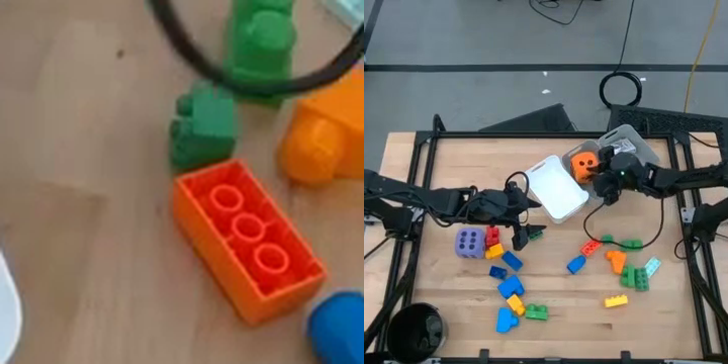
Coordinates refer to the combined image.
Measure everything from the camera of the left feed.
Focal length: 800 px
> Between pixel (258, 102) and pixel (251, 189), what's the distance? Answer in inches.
Approx. 3.1 inches
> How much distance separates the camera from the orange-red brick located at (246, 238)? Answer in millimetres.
Approx. 320 millimetres
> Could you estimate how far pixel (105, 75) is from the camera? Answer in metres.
Approx. 0.395 metres
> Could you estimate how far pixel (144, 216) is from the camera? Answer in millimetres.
Approx. 346 millimetres
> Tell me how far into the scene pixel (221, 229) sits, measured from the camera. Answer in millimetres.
Approx. 331 millimetres
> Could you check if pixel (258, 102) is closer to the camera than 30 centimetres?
No
